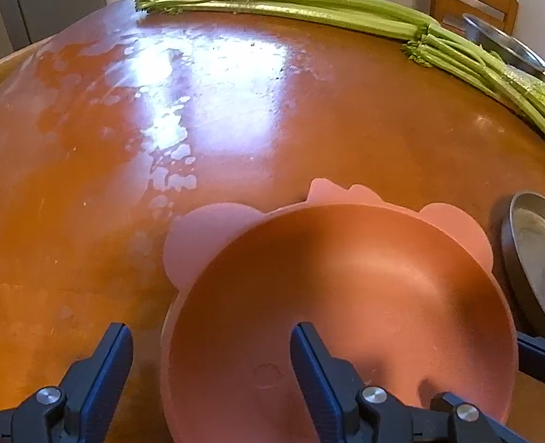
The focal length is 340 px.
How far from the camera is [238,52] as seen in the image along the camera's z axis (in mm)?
303

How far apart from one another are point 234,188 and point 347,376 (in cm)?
13.5

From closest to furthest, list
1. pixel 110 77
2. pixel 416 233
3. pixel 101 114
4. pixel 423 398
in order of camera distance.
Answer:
pixel 423 398, pixel 416 233, pixel 101 114, pixel 110 77

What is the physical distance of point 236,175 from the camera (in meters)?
0.20

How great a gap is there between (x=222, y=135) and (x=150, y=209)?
76mm

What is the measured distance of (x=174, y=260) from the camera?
0.16m

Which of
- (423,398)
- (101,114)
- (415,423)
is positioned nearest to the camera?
(415,423)

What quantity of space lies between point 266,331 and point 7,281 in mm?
141

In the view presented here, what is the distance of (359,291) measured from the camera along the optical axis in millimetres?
146

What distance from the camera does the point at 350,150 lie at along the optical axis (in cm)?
23.7

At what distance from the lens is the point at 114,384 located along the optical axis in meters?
0.09

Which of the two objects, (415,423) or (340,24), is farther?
(340,24)

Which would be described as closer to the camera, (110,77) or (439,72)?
(110,77)

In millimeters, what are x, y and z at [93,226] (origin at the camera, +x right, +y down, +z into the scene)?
(-98, 2, 167)

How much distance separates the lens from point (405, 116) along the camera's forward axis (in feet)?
0.92

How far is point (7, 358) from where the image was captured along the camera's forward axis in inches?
4.52

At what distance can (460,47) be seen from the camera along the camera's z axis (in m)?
0.35

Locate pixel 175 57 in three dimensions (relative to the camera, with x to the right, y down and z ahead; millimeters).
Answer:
(-87, -159, 286)

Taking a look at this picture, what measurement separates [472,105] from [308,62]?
8.14 inches

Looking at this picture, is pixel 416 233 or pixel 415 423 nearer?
pixel 415 423

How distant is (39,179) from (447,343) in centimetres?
25.4

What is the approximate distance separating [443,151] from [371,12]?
24.8cm

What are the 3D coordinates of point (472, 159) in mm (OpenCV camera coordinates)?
(186, -58, 266)
